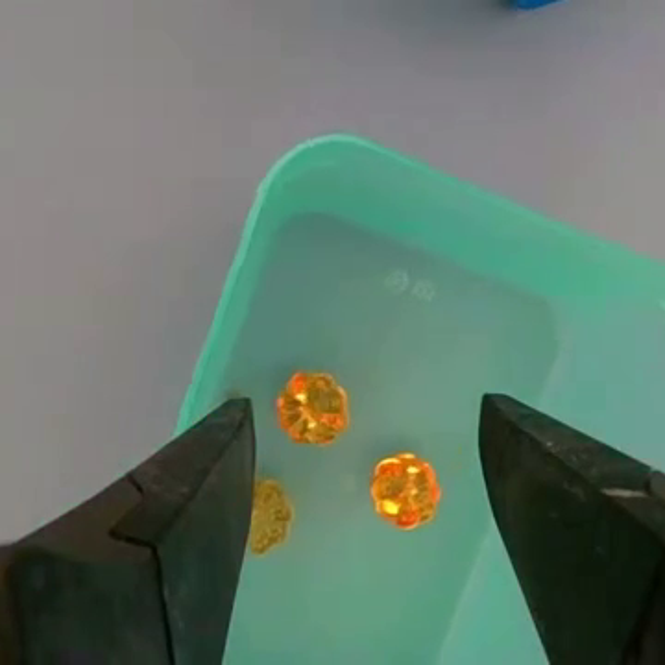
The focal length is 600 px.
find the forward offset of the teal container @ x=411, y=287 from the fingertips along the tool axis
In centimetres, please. 9.7 cm
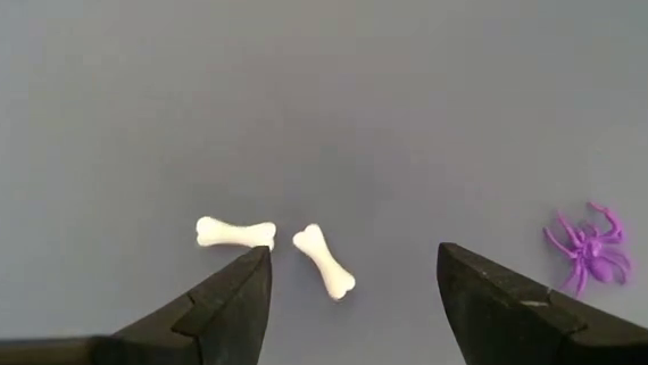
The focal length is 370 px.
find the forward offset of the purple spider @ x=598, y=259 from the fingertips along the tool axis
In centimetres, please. 1.6 cm
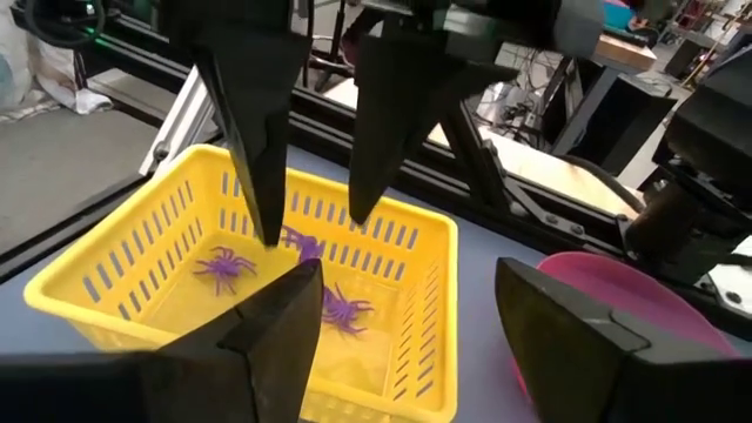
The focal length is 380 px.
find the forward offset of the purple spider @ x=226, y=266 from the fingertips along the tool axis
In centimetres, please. 9.5 cm
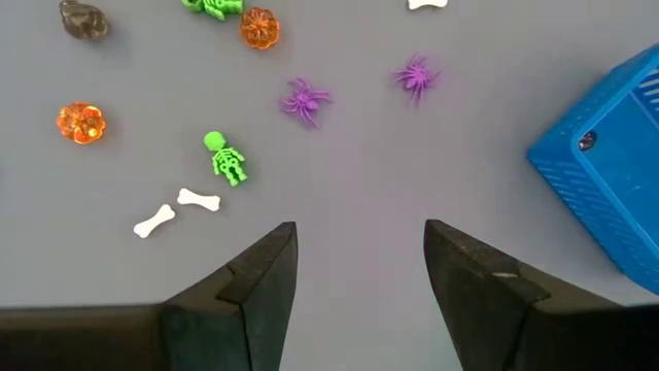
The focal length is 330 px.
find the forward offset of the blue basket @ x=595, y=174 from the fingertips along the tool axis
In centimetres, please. 6.8 cm
